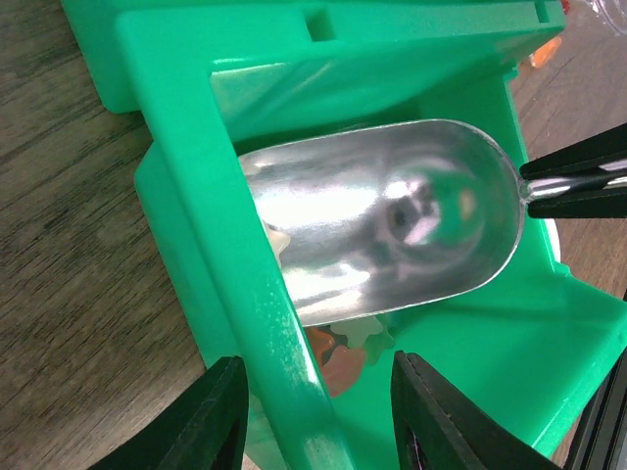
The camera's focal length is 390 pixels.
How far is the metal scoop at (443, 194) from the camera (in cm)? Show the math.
True span ≈ 5.8 cm
Opposite edges: (428, 120), (463, 292)
Apparent span = √((463 − 428)² + (292 − 120)²) = 176 px
Depth = focal length × true span / apparent span = 390 × 5.8 / 176 = 12.9 cm
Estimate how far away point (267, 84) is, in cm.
8.3
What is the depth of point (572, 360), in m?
0.13
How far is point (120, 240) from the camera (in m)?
0.12
